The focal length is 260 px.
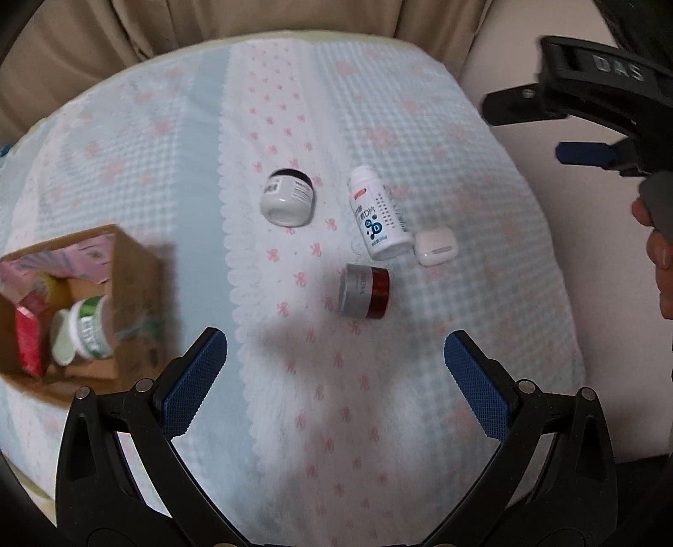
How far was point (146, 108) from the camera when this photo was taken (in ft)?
1.10

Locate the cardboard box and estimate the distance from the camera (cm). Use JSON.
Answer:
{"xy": [126, 269], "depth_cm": 17.9}

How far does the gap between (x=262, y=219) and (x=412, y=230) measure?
18.4 centimetres

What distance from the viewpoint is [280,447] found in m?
0.20

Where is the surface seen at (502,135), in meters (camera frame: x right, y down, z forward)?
(0.381, -0.291, 0.455)

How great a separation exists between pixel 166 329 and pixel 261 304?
0.11m

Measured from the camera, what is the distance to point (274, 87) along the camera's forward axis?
0.39 m

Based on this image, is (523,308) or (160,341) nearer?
(160,341)

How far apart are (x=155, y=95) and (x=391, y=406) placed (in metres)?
0.67

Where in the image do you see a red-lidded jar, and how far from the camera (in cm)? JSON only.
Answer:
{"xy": [365, 291], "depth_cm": 23.6}

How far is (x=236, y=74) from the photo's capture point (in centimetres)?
38.9

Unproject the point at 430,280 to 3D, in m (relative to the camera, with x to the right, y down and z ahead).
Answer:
(0.111, 0.021, 0.295)

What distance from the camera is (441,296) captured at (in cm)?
28.9

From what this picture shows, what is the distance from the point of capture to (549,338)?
0.960ft

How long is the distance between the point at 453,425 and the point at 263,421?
20.5 centimetres

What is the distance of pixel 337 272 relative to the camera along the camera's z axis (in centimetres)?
28.2

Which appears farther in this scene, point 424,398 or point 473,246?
point 473,246

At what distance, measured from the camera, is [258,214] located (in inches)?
11.57

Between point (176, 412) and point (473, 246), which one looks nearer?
point (176, 412)
